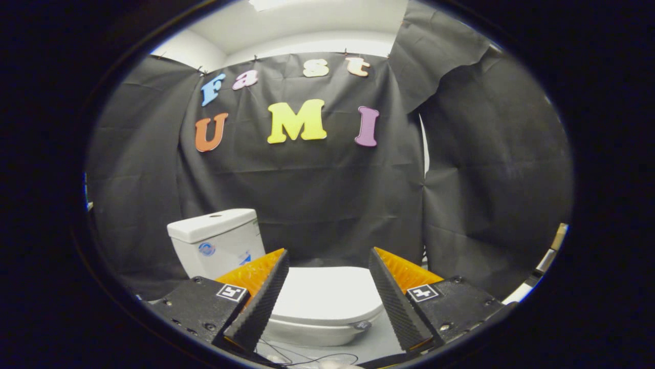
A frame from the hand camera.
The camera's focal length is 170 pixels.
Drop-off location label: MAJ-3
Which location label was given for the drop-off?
MAJ-3

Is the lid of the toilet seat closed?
Yes, it's closed.

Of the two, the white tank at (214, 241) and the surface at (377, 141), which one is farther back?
surface at (377, 141)

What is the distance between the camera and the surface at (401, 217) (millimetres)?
1044

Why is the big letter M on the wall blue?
It's not blue, it's yellow-green.

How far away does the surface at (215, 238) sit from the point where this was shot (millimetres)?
341

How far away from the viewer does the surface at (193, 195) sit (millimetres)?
957

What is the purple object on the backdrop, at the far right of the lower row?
It is a purple letter I.

